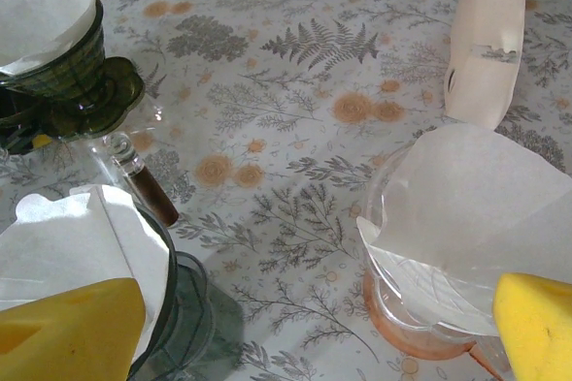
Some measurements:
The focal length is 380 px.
If the gripper moved sideways into the white coffee filter, which side of the gripper, left or right, would trail behind the contact, as the camera sees it?
Options: left | right
=> left
If someone said the camera shows the white coffee filter on the gripper's left, would you agree or disagree?
Options: agree | disagree
=> disagree
Would a small pan to the right move the white carton at x=490, y=34 closer to the edge of the picture?
Options: yes | no
=> no
